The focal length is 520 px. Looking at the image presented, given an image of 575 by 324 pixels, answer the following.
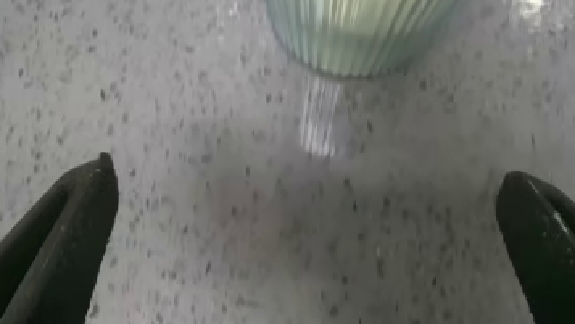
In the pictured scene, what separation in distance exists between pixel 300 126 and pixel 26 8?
0.130m

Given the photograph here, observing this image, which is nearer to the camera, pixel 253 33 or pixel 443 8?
pixel 443 8

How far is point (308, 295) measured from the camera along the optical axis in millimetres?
199

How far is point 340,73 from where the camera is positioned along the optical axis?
0.700 ft

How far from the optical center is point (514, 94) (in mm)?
213

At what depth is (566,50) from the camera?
217 mm

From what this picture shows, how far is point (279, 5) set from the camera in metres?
0.189

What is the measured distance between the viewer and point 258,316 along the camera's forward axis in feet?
0.647

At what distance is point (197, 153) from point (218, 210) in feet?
0.081

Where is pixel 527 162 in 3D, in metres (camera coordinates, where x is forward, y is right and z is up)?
(0.208, 0.093, 0.000)

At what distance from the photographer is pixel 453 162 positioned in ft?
0.684

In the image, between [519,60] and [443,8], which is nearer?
[443,8]

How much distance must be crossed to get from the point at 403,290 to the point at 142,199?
109 mm

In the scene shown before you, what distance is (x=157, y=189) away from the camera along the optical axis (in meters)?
0.209

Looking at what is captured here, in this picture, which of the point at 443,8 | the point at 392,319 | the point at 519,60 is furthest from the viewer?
the point at 519,60

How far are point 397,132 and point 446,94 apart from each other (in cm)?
2.5

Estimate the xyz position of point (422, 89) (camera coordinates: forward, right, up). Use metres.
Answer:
(0.215, 0.054, 0.029)

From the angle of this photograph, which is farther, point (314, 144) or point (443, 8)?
point (314, 144)

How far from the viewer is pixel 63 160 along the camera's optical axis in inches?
8.35

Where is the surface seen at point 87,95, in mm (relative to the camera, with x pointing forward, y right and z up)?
(218, -84, 27)

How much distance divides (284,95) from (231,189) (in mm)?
44

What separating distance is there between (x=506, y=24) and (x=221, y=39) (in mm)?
116

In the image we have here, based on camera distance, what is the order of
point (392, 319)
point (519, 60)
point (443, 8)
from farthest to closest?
1. point (519, 60)
2. point (392, 319)
3. point (443, 8)
